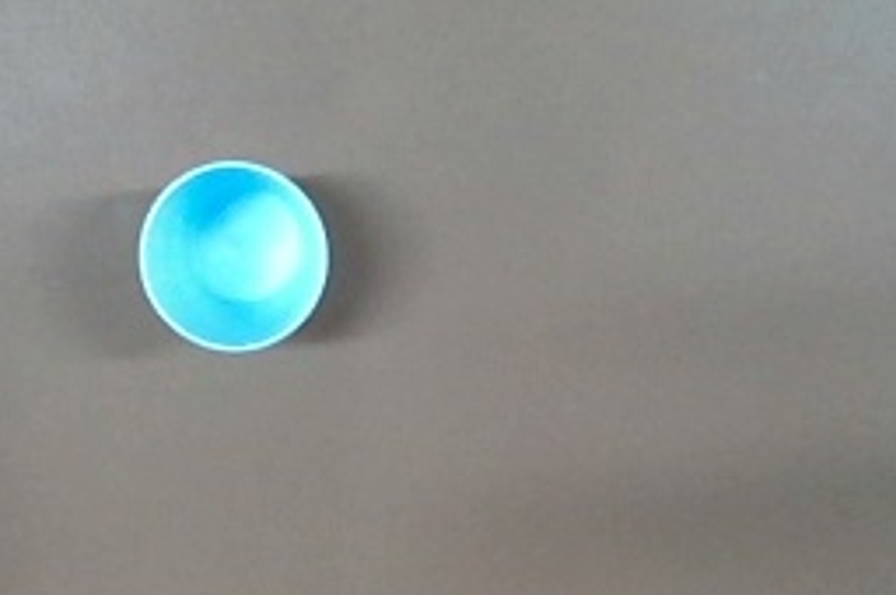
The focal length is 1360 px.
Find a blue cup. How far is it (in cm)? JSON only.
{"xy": [236, 253], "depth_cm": 60.0}
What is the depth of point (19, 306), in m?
0.64
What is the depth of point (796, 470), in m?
0.65
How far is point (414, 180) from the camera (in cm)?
62.5
